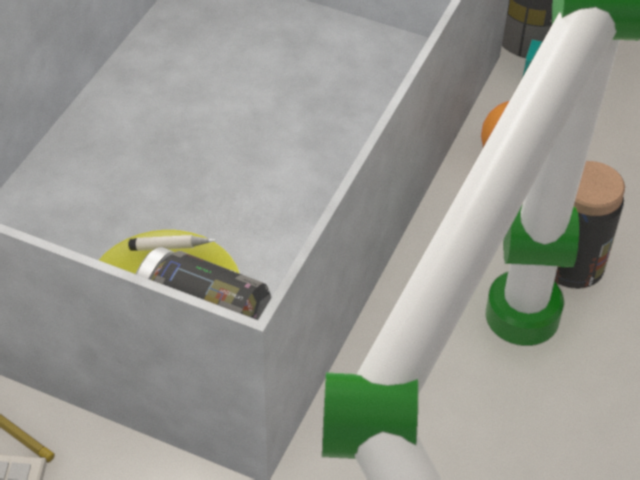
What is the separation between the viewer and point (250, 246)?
50.66 inches

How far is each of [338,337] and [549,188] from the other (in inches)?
9.72

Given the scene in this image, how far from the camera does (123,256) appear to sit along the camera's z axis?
1258 mm

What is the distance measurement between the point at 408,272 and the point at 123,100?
37.8 cm

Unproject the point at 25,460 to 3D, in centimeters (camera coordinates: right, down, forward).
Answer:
(-25.0, 18.7, 111.5)

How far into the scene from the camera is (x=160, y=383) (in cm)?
107.2

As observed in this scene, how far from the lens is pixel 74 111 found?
4.610 ft

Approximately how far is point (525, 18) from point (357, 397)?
735mm

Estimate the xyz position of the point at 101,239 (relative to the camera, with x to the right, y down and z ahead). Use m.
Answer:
(-0.214, 0.000, 1.290)

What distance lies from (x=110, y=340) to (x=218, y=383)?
9.7cm

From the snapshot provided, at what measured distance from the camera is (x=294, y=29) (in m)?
1.496

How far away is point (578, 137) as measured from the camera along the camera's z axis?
100.6cm

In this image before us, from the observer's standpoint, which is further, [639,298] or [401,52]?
[401,52]

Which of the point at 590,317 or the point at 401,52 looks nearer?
the point at 590,317

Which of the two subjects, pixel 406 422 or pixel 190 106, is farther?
pixel 190 106

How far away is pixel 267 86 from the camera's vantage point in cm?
143.5

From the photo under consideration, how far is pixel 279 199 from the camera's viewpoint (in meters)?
1.327
